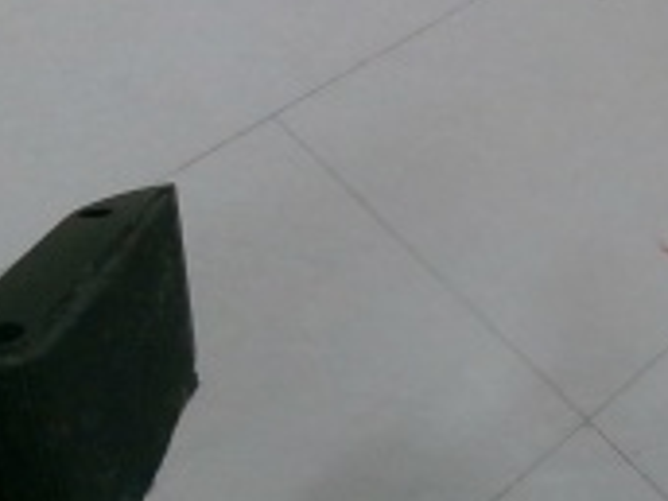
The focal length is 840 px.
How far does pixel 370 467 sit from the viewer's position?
0.443 ft

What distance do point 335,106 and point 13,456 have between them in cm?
12.1

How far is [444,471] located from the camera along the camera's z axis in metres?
0.134

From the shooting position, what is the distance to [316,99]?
18.4 cm

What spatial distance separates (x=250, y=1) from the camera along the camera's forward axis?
0.204 meters

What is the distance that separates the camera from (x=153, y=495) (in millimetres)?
135

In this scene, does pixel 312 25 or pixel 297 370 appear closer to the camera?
pixel 297 370

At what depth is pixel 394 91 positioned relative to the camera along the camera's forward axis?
18.5 centimetres

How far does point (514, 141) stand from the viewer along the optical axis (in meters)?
0.174

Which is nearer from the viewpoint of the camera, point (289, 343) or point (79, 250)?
point (79, 250)

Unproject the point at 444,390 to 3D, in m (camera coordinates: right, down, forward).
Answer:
(0.019, 0.024, 0.142)

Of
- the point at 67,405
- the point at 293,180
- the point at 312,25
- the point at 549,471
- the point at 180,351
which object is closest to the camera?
the point at 67,405

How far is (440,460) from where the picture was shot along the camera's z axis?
0.135 m

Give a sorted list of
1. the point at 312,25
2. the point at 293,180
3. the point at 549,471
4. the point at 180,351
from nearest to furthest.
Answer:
the point at 180,351 → the point at 549,471 → the point at 293,180 → the point at 312,25

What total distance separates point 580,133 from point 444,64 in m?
0.035

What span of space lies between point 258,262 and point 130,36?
0.070 meters

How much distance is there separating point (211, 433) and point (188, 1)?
0.359ft

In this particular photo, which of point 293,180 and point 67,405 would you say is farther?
point 293,180

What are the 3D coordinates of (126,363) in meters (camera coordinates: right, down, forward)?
(-0.022, 0.012, 0.092)

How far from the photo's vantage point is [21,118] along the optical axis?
18.6cm

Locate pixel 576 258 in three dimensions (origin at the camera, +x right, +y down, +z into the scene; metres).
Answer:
(0.046, 0.002, 0.156)

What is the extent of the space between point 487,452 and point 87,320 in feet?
0.251
